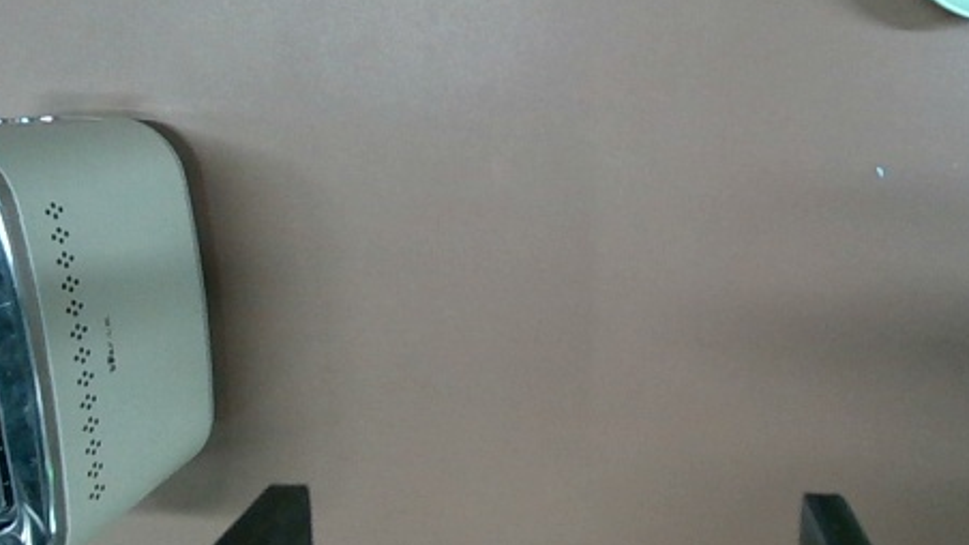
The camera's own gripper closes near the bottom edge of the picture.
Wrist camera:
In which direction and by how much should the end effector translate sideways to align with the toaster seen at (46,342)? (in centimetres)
Left by 27.9 cm.
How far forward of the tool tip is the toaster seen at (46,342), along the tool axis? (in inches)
10.1 in.
